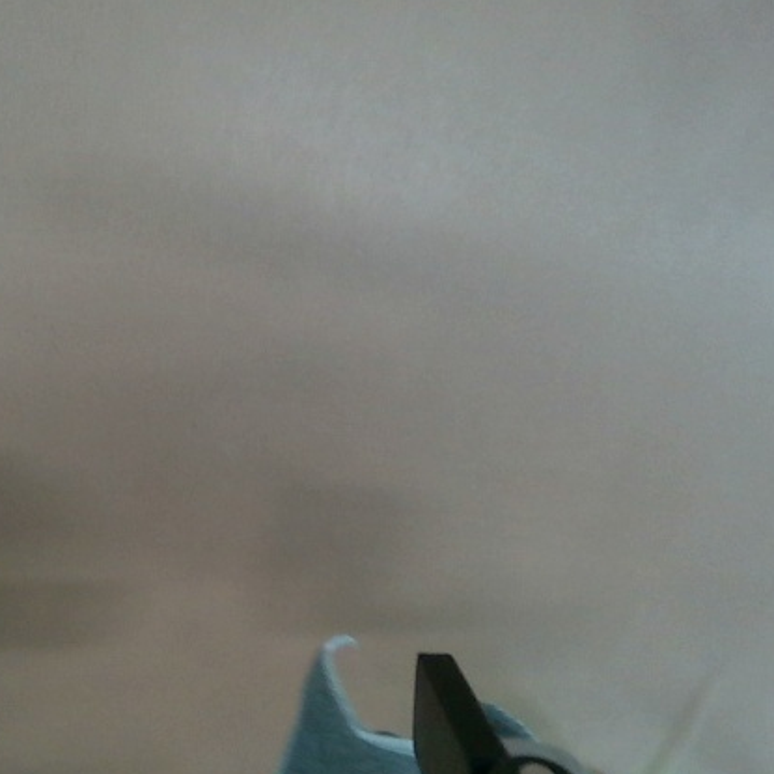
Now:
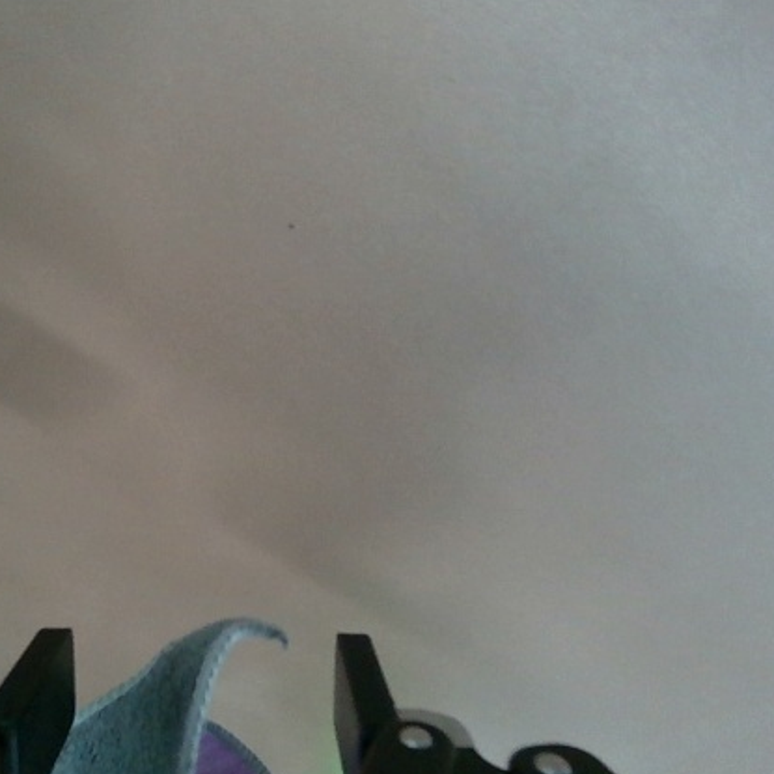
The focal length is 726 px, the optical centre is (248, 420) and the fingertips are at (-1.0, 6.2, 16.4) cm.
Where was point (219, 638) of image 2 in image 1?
[324, 663]
